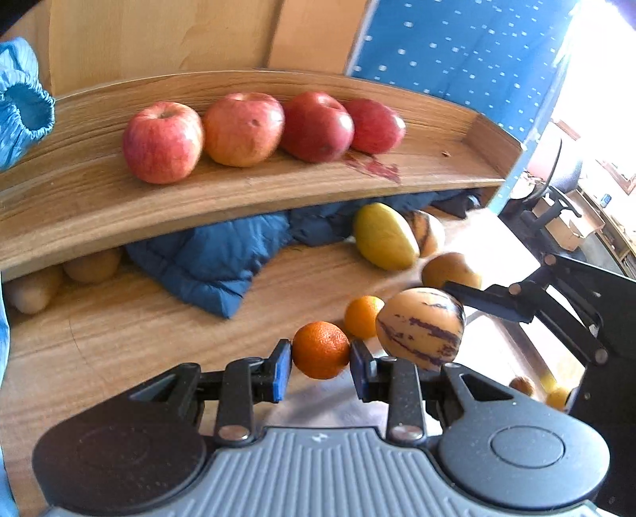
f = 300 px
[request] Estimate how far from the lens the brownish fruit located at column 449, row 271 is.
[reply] ~0.253 m.
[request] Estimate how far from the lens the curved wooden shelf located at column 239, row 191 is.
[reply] ~0.207 m.
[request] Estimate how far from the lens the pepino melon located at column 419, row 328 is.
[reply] ~0.142 m.
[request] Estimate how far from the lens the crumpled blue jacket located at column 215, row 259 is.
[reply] ~0.206 m.
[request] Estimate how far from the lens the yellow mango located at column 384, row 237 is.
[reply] ~0.259 m.
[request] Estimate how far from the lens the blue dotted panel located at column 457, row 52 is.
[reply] ~0.281 m.
